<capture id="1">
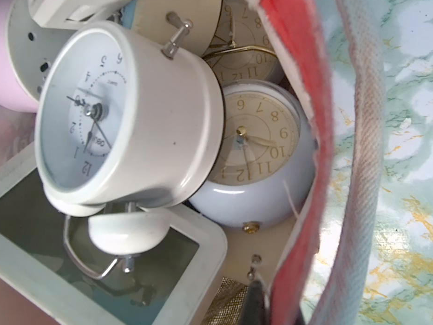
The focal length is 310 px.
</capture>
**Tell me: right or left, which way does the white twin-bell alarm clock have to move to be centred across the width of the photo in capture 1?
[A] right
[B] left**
[A] right

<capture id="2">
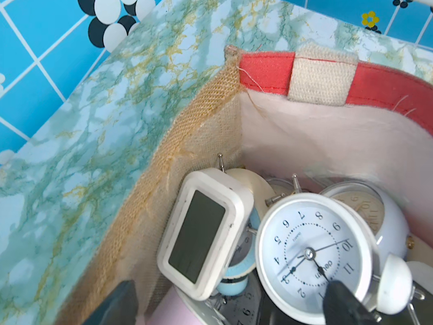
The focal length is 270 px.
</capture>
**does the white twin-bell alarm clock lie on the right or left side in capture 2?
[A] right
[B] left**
[A] right

